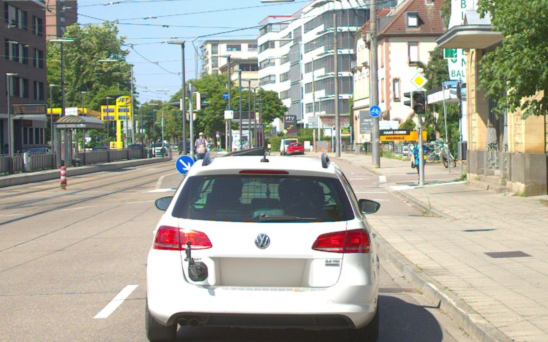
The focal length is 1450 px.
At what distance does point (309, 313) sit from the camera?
31.9 ft

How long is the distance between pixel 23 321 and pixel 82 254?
7.62 m

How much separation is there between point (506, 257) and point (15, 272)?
6099 millimetres

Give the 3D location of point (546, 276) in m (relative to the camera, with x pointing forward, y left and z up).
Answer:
(15.49, -2.92, -1.13)

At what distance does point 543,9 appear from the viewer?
1103 inches

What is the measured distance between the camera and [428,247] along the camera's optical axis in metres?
20.5

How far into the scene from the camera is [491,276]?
1595 cm

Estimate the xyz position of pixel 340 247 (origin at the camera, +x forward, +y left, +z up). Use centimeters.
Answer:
(977, -45, -52)

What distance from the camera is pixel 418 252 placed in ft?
63.9

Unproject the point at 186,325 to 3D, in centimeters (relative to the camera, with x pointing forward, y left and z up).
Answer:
(977, 59, -103)

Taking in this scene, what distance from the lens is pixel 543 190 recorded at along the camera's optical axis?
1383 inches

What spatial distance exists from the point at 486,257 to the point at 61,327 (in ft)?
24.8

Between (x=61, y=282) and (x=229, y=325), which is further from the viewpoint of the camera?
(x=61, y=282)

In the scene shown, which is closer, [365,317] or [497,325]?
[365,317]

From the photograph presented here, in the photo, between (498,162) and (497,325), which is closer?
(497,325)

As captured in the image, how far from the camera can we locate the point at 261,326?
9731 millimetres

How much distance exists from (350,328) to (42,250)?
1244cm

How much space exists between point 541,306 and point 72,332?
162 inches

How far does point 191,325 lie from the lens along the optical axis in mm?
9896

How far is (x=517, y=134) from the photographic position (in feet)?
129

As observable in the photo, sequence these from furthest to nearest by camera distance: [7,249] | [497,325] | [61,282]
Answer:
[7,249]
[61,282]
[497,325]

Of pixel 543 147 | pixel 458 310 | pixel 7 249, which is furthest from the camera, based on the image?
pixel 543 147

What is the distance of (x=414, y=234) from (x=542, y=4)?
7059mm
